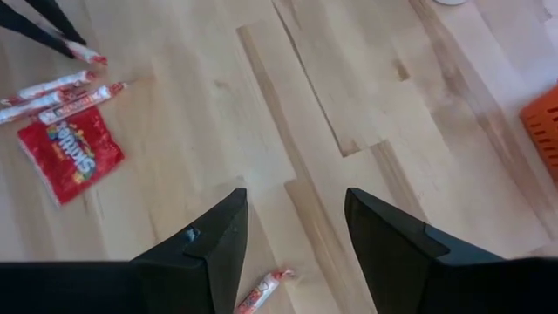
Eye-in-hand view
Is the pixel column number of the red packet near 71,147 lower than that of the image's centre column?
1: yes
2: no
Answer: 1
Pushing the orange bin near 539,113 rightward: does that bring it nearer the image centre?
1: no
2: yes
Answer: 1
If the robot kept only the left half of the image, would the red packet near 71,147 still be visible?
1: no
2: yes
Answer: 2
